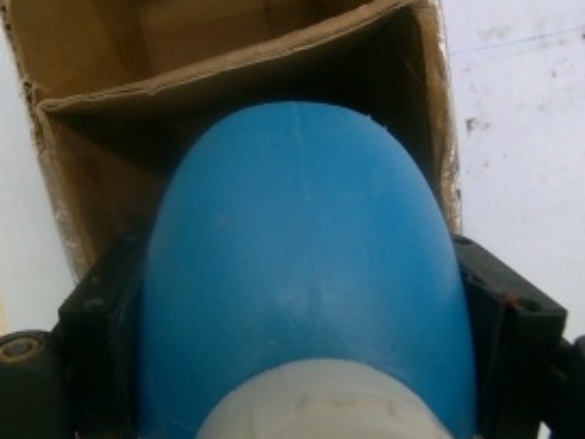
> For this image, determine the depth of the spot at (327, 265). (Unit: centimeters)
7.2
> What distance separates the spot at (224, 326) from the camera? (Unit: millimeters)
69
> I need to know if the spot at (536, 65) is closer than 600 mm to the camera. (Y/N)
Y
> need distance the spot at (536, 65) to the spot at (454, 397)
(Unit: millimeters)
249
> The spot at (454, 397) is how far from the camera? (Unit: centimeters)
7.5
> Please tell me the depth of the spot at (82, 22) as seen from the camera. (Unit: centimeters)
15.8
